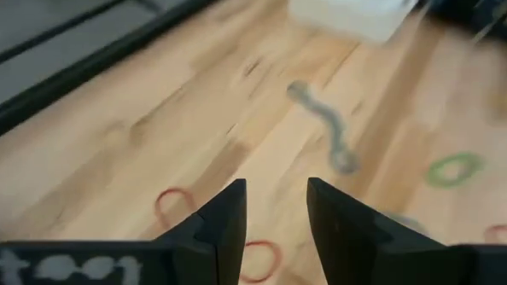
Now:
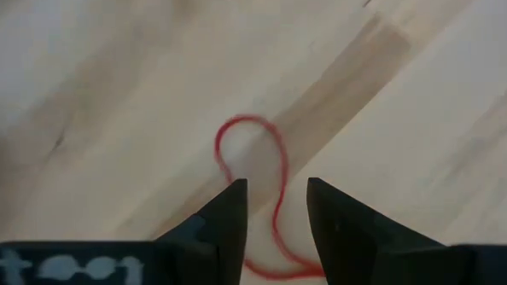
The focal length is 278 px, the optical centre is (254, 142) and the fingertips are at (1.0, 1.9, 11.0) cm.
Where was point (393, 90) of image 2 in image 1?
[242, 170]
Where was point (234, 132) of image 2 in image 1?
[166, 198]
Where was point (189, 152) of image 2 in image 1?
[141, 211]
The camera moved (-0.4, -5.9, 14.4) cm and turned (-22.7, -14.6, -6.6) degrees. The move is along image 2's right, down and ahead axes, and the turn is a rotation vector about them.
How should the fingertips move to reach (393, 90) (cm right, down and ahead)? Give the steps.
Match in image 1: (242, 170)
Lens distortion: small
With the camera's turn undone = (242, 170) rotated by (22.7, 14.6, 6.6) degrees = (319, 59)
Shift in x = 319 - 393 = -74 px
Pixels from centre = 319 - 254 = 65 px
Depth = (focal length * move right - pixels from centre * move ahead) / shift = (278 * (-0.4) - 65 * 14.4) / (-74) = (-111.2 - 936) / (-74) = -1047.2 / (-74) = 14.2 cm
Right of the camera = (x - centre x) * depth / focal length = (393 - 254) * 14.2 / 278 = 7.1 cm
Down from the camera = (y - centre y) * depth / focal length = (90 - 142) * 14.2 / 278 = -2.7 cm
Offset = (right, down, depth) - fingertips = (7.1, -2.7, 14.2) - (1.0, 1.9, 11.0) = (6.1, -4.6, 3.2) cm
Between the fingers? no
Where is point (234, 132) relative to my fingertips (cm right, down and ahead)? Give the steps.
Match in image 1: (166, 198)
Lens distortion: small
With the camera's turn undone = (166, 198) rotated by (22.7, 14.6, 6.6) degrees = (241, 80)
Shift in y = 80 - 132 = -52 px
Pixels from centre = 80 - 142 = -62 px
Depth = (focal length * move down - pixels from centre * move ahead) / shift = (278 * (-5.9) - (-62) * 14.4) / (-52) = (-1640.2 - (-892.8)) / (-52) = -747.4 / (-52) = 14.4 cm
Right of the camera = (x - centre x) * depth / focal length = (234 - 254) * 14.4 / 278 = -1.0 cm
Down from the camera = (y - centre y) * depth / focal length = (132 - 142) * 14.4 / 278 = -0.5 cm
Offset = (right, down, depth) - fingertips = (-1.0, -0.5, 14.4) - (1.0, 1.9, 11.0) = (-2.0, -2.4, 3.4) cm
Between the fingers? no
